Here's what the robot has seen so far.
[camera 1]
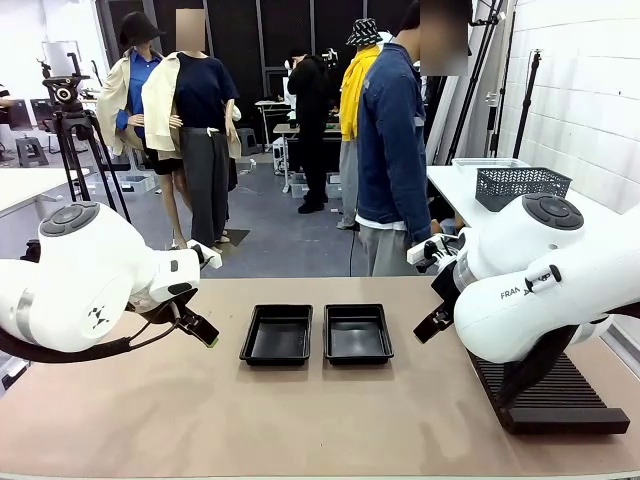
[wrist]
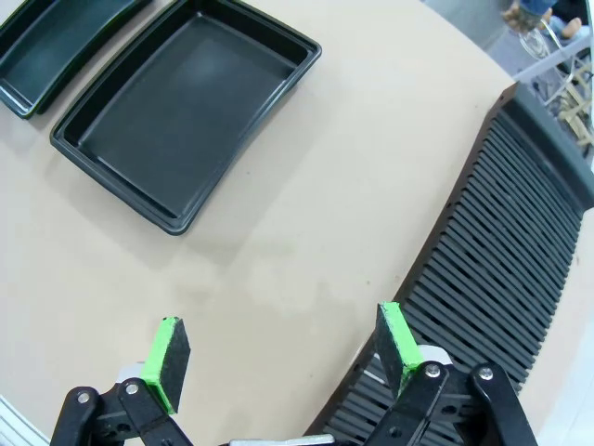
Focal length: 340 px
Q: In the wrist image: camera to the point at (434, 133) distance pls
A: 11.5 inches
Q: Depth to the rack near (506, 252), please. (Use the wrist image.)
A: 10.6 inches
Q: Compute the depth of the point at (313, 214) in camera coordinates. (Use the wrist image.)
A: 10.2 inches
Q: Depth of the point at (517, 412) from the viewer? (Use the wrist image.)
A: 2.8 inches
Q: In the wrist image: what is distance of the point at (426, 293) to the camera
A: 9.8 inches
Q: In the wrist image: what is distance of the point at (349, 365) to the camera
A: 9.9 inches
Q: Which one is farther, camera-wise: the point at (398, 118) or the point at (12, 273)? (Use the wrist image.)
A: The point at (398, 118)
